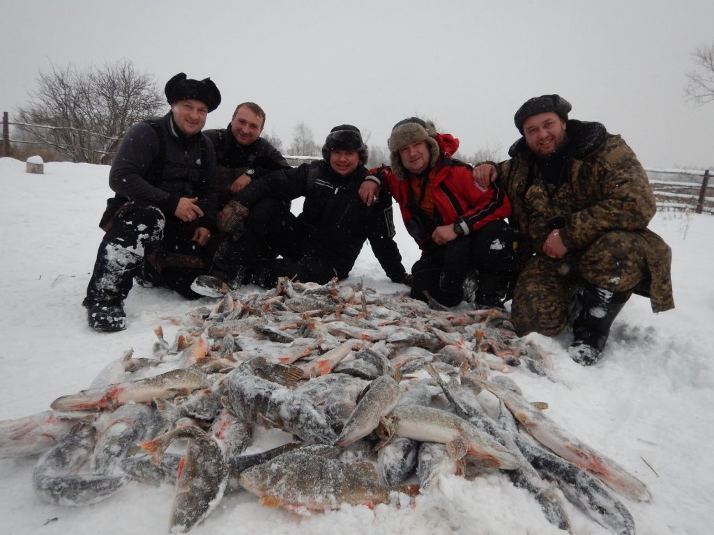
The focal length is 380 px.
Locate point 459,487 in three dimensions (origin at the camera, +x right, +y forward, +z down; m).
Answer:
(0.34, 1.26, 0.73)

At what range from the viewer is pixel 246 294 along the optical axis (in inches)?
148

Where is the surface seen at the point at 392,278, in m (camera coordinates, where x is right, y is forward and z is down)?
(0.43, 4.65, 0.13)

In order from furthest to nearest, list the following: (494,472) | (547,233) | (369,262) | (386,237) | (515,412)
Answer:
(369,262)
(386,237)
(547,233)
(515,412)
(494,472)

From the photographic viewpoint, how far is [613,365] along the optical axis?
257 centimetres

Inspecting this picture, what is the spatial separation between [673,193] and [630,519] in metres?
19.2

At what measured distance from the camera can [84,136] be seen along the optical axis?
17.8 m

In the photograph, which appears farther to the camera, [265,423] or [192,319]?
[192,319]

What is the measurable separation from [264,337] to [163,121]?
2.46 m

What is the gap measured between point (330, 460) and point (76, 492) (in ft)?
2.70

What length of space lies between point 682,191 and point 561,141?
17.2 metres

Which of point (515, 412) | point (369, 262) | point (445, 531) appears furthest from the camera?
point (369, 262)

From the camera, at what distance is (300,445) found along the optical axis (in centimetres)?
144

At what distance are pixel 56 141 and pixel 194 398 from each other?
22.1 metres

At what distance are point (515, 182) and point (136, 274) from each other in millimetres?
3495

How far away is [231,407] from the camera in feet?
5.23

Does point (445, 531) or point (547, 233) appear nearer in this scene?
point (445, 531)

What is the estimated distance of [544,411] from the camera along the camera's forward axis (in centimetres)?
198

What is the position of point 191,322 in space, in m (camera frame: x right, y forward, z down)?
(-1.28, 2.96, 0.43)

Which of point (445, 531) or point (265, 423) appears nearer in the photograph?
point (445, 531)

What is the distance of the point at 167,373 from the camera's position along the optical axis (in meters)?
1.80

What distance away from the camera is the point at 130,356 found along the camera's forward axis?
87.1 inches

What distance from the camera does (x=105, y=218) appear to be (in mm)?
3480
